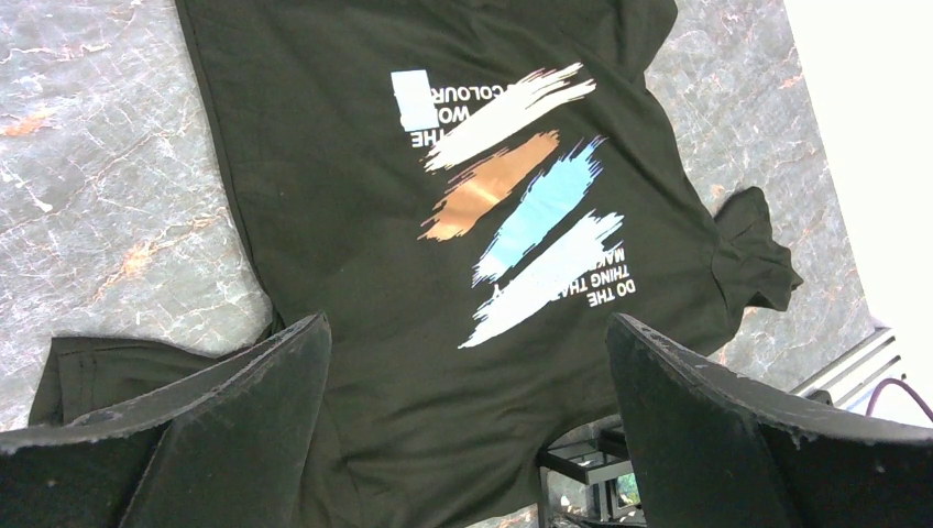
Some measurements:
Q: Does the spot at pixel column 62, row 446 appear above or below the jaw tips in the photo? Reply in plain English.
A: In the photo, the spot at pixel column 62, row 446 is below the jaw tips.
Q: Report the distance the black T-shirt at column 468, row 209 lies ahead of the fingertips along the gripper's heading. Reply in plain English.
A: Along the tool axis, the black T-shirt at column 468, row 209 sits beyond the tool tip by 217 mm.
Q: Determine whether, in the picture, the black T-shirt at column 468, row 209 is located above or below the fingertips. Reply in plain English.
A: The black T-shirt at column 468, row 209 appears above the fingertips in the picture.
